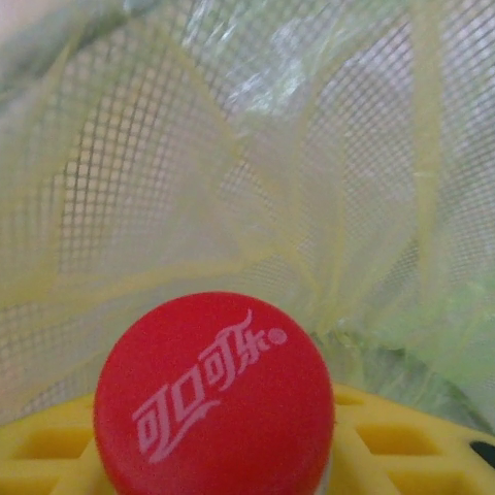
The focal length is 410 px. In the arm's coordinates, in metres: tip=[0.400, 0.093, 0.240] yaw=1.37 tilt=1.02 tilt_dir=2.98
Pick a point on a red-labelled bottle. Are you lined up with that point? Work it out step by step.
Red-labelled bottle: at (216, 404)
Spot straight below the gripper: (223, 401)
Error right in the image: about 0.001 m
Error up in the image: about -0.009 m
Image right, in the arm's axes = (cos(yaw), sin(yaw)) = (cos(1.37), sin(1.37)) = (0.199, 0.980)
Image up, in the arm's axes = (-sin(yaw), cos(yaw)) = (-0.980, 0.199)
Move = error right * image right + error up * image up = 0.001 * (0.199, 0.980) + (-0.009) * (-0.980, 0.199) = (0.009, -0.001) m
New position = tip + move = (0.400, 0.093) + (0.009, -0.001) = (0.409, 0.092) m
Length of the move = sqrt(0.009^2 + (-0.001)^2) = 0.009 m
Lined up (within 0.02 m)? 0.009 < 0.02, so yes
